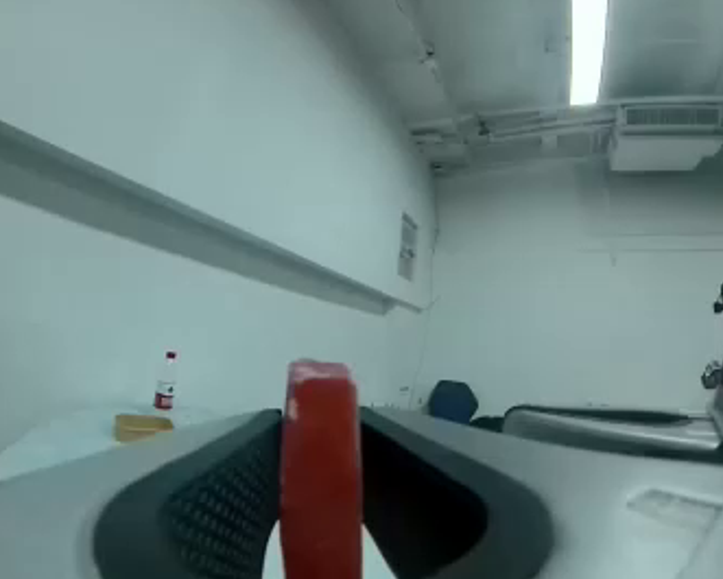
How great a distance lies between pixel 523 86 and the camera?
2284mm

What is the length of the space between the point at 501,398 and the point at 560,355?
2.170 ft

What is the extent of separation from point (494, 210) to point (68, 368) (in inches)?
142.38

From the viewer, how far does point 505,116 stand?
8.601 ft

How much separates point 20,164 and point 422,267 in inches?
123.31

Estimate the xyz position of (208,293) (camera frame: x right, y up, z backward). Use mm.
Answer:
(-644, -27, -1300)

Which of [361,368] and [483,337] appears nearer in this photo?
[361,368]

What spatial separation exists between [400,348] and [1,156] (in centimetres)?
315.3

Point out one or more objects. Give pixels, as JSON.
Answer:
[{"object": "meat", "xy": [319, 488]}]

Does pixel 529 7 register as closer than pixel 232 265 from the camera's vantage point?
No

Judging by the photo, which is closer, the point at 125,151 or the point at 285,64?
the point at 125,151

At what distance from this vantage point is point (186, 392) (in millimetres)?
1224

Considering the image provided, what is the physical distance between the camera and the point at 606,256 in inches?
111.90

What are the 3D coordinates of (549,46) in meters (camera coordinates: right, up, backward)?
(1.399, 1.641, -1.879)

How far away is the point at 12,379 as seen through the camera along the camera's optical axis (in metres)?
0.635

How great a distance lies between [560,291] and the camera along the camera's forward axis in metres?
2.979

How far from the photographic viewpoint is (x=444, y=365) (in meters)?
3.292

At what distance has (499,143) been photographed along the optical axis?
10.172 feet
